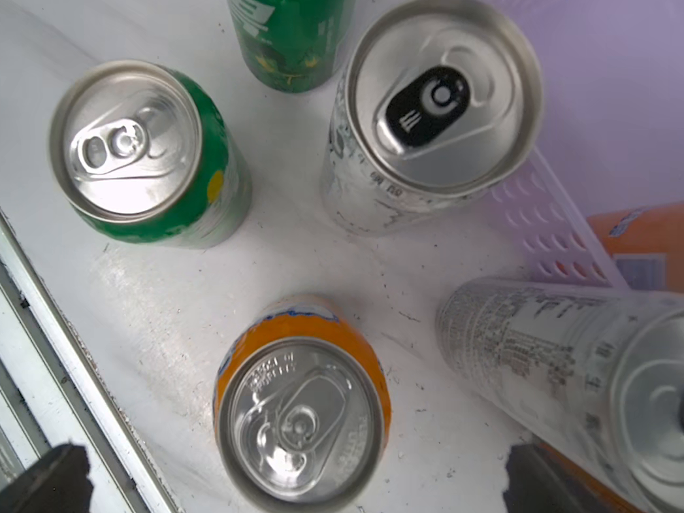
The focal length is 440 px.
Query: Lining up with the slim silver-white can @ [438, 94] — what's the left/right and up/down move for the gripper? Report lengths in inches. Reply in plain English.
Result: Just 1.5in to the right and 2.5in up.
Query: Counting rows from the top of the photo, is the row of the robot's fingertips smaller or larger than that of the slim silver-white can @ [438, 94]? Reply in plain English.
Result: The row number is larger for the robot's fingertips.
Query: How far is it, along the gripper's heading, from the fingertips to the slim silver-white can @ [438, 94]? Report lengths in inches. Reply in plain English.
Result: 2.4in along the approach axis.
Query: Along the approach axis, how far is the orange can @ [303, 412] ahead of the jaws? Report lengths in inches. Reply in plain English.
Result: Close to 1.5in.
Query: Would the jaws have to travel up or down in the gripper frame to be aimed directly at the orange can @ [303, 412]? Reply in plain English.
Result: Go down.
